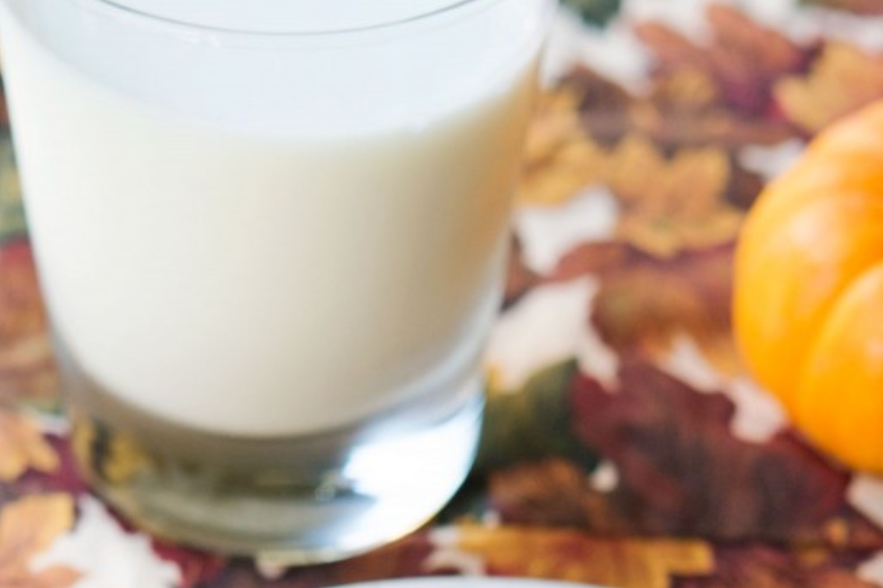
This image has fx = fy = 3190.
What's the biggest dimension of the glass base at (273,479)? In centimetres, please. 6 cm.
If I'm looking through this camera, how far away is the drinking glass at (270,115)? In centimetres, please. 43 cm.
